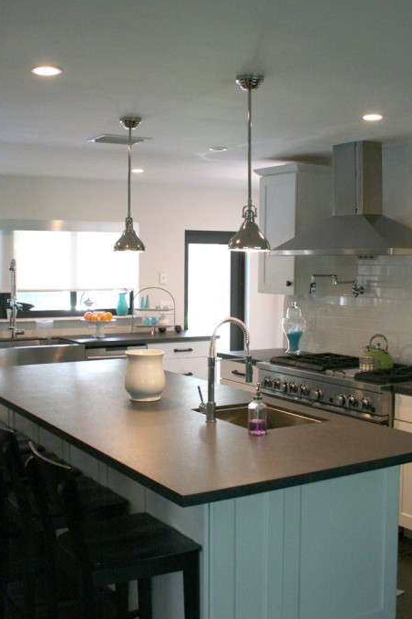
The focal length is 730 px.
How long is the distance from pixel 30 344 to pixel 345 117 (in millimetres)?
3605

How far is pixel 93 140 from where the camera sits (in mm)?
4809

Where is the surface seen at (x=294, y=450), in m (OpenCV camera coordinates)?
(0.33, 0.52, 2.73)

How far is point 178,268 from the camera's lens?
7.67 m

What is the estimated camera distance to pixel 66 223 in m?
6.97

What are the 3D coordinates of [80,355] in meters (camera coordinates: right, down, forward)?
(-0.99, 0.36, 5.80)

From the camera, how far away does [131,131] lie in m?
4.50

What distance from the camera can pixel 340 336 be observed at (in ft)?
18.8

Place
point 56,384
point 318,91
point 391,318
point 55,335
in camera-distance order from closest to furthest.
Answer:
1. point 318,91
2. point 56,384
3. point 391,318
4. point 55,335

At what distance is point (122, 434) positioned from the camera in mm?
2929

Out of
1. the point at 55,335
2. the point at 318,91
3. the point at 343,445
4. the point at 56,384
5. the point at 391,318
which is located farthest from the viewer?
the point at 55,335

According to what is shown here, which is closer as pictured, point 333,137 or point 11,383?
point 11,383

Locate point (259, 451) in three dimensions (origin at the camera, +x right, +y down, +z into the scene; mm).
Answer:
(195, 520, 2714)

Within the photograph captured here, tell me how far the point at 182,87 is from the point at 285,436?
5.46 feet

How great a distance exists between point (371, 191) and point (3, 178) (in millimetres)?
3445

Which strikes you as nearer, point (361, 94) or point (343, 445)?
point (343, 445)

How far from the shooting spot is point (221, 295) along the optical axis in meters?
8.26

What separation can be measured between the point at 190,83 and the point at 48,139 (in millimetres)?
1720

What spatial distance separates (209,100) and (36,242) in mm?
3642

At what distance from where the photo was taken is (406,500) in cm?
432

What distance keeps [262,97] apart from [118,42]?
1070 millimetres

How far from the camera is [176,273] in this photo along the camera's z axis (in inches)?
302
